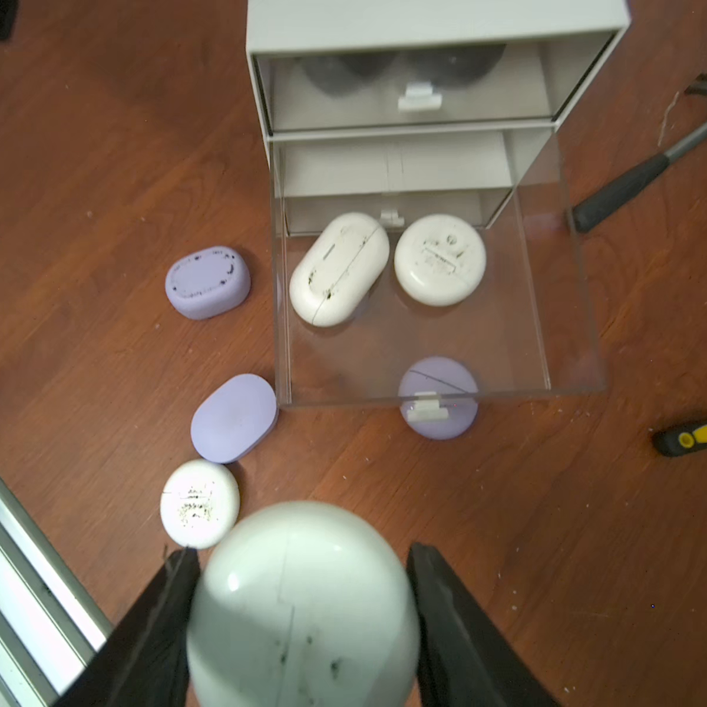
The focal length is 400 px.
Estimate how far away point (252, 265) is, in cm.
29.5
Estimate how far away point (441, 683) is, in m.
0.066
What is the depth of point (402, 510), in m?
0.250
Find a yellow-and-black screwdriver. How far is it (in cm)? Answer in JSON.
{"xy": [687, 438], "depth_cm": 23.8}
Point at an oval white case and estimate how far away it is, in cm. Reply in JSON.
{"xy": [338, 271], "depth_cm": 21.1}
